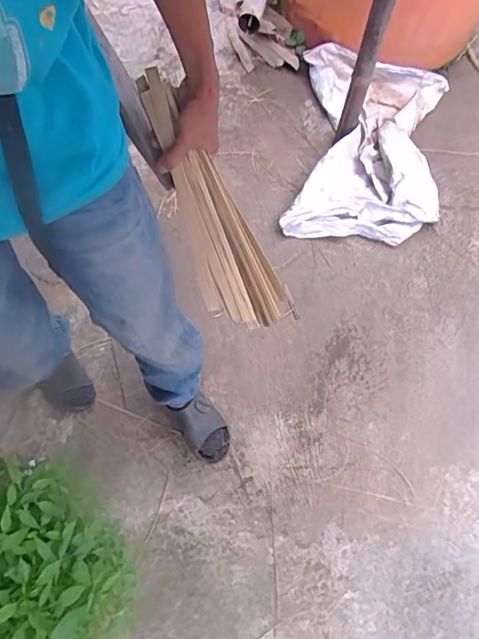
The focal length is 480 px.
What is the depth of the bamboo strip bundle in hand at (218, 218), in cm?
67.8
